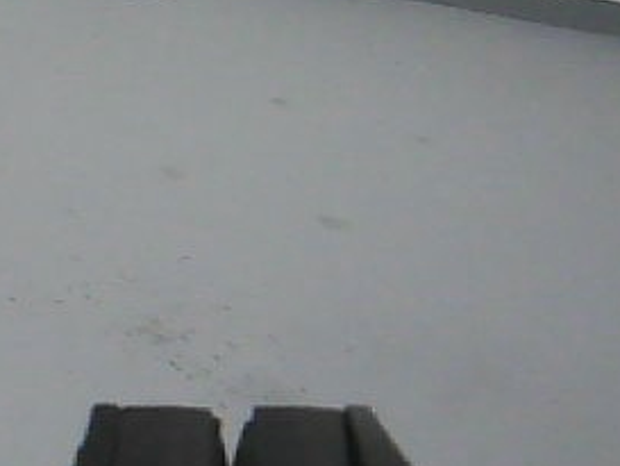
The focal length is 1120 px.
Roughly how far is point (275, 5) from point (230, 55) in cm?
47.0

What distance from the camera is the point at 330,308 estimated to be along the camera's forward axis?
6.121ft

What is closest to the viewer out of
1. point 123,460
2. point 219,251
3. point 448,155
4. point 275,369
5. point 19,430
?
point 123,460

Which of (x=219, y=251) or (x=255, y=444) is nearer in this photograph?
(x=255, y=444)

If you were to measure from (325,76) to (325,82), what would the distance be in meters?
0.038

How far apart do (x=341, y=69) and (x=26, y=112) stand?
834 millimetres

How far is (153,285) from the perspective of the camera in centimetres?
187.0

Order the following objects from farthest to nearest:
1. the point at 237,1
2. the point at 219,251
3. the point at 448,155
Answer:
the point at 237,1 → the point at 448,155 → the point at 219,251

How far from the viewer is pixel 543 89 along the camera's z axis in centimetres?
285.1

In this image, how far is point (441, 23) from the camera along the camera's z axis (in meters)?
3.232

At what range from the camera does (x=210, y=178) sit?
2.242 m

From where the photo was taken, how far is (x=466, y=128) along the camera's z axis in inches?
102.15

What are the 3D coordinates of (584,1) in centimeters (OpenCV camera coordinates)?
(77.8, -66.8, 328.2)

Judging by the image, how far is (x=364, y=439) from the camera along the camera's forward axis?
13.9 centimetres

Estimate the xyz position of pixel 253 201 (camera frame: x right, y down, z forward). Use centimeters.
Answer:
(-11.5, -6.3, 218.1)

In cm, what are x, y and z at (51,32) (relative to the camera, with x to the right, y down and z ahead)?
(-69.3, -53.4, 293.2)

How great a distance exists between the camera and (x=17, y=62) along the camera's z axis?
8.905 ft

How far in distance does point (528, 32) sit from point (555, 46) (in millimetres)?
111

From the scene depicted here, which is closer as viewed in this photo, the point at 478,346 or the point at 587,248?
the point at 478,346

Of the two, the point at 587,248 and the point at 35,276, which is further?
the point at 587,248

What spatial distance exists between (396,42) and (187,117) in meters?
0.802

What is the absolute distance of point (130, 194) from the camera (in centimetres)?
215.0

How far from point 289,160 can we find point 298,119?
0.215 metres
